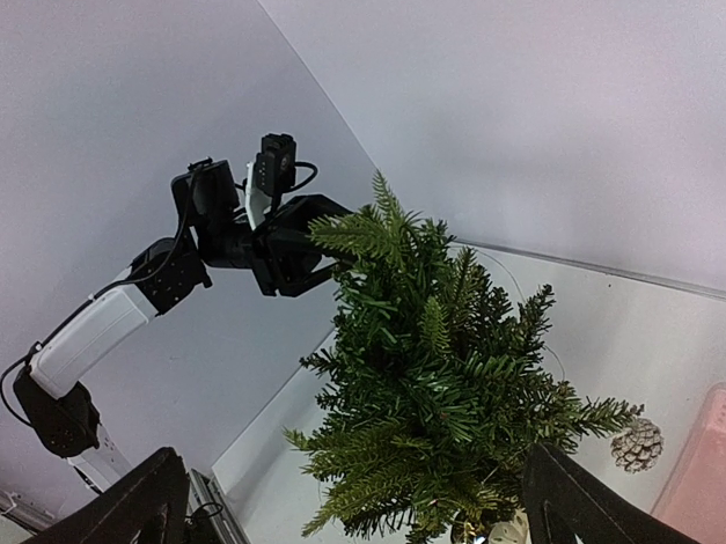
Input: At what distance from the camera does the surface at (x=630, y=255) appear?
Output: The surface at (x=630, y=255) has a depth from the camera of 20.7 in.
Input: Next, the distance between the surface at (x=80, y=188) and the surface at (x=93, y=132).
Output: Between the surface at (x=80, y=188) and the surface at (x=93, y=132), the distance is 3.7 in.
Input: Which has the larger depth value, the surface at (x=80, y=188) or the surface at (x=464, y=175)?
Output: Of the pair the surface at (x=80, y=188) and the surface at (x=464, y=175), the one farther out is the surface at (x=464, y=175).
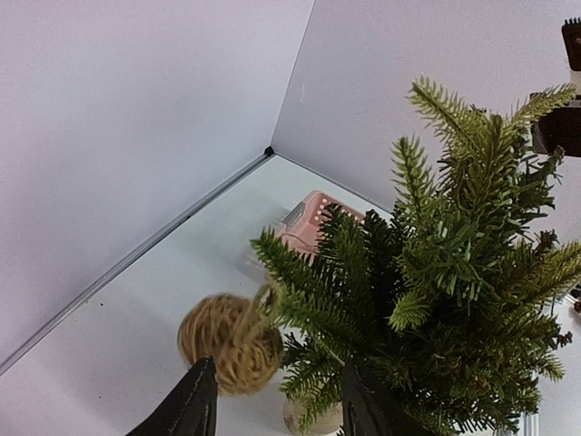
Input: At what distance from the camera does the surface at (x=418, y=312) appear?
Output: The surface at (x=418, y=312) has a depth from the camera of 4.5 in.
Input: Next, the distance between the surface at (x=17, y=251) and the surface at (x=195, y=422).
Output: Between the surface at (x=17, y=251) and the surface at (x=195, y=422), the distance is 13.6 in.
Input: Which has the larger depth value, the surface at (x=17, y=251) or the surface at (x=188, y=291)?
Output: Of the pair the surface at (x=17, y=251) and the surface at (x=188, y=291), the one farther out is the surface at (x=188, y=291).
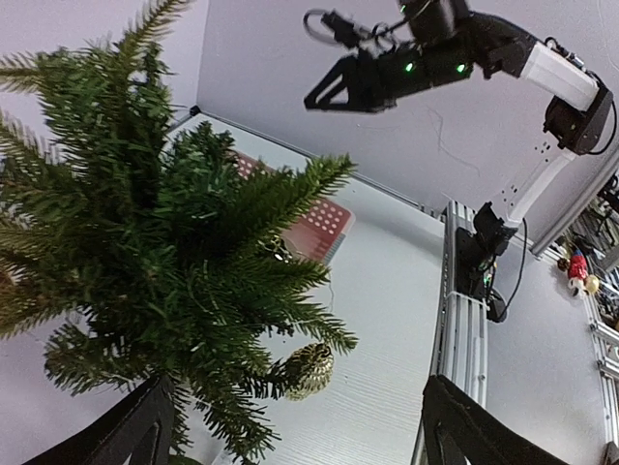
Input: At what distance from the camera does the surface at (x=525, y=101) appear?
Output: The surface at (x=525, y=101) has a depth from the camera of 22.4 in.
Input: Next, the distance between the surface at (x=258, y=58) and the surface at (x=374, y=448).
Output: Between the surface at (x=258, y=58) and the surface at (x=374, y=448), the distance is 32.0 in.
Input: Which has the larger depth value, the surface at (x=374, y=448) or the surface at (x=370, y=356)?
Output: Of the pair the surface at (x=374, y=448) and the surface at (x=370, y=356), the one farther out is the surface at (x=370, y=356).
